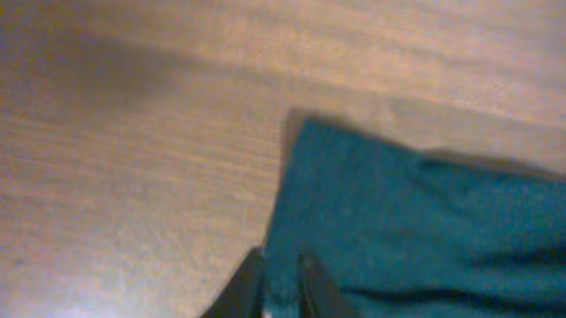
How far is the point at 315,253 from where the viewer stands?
0.211m

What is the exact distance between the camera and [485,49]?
235mm

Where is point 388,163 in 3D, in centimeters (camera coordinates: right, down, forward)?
(8.1, 0.3, 22.0)

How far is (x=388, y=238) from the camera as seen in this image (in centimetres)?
21.5

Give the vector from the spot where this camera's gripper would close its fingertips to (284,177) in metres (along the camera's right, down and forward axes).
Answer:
(0.001, -0.021, 0.121)

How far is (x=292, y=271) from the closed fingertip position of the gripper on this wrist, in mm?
123

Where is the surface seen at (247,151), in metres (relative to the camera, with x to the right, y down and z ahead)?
(-0.027, -0.006, 0.216)

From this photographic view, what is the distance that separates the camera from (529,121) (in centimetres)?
23.0

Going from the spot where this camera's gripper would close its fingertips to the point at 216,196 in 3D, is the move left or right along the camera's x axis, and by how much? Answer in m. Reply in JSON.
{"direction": "left", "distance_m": 0.049}

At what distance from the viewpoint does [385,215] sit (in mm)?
216

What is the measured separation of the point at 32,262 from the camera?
0.658 ft

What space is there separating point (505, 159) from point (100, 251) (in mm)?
315

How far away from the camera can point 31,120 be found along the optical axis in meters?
0.211

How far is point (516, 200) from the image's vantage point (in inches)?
8.74

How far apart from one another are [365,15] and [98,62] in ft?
0.701

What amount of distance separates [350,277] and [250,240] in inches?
3.08

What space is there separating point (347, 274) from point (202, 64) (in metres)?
0.193

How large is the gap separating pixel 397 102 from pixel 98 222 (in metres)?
0.242

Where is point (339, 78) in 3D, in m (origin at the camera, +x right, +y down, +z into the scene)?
(0.044, -0.064, 0.226)

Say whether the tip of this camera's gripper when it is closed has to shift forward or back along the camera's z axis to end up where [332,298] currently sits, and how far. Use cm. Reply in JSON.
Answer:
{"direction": "back", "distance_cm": 3.3}

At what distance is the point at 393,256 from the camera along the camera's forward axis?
0.214 meters

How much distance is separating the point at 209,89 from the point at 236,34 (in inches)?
1.94
